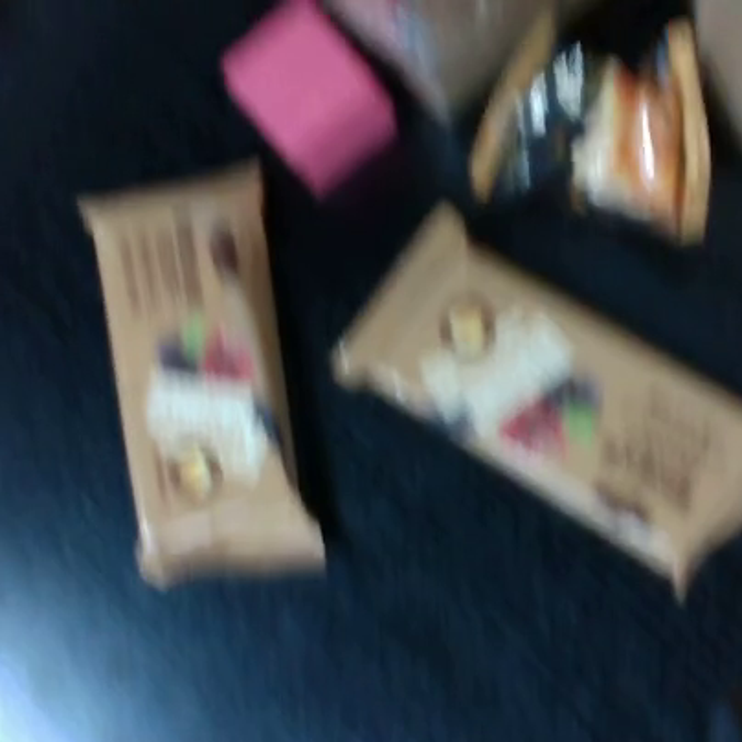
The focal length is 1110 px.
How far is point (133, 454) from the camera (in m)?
0.374
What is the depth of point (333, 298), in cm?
38.3
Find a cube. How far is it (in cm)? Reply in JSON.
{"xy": [307, 89], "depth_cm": 36.0}
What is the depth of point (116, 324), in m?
0.383
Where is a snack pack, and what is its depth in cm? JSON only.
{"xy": [607, 129], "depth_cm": 34.5}
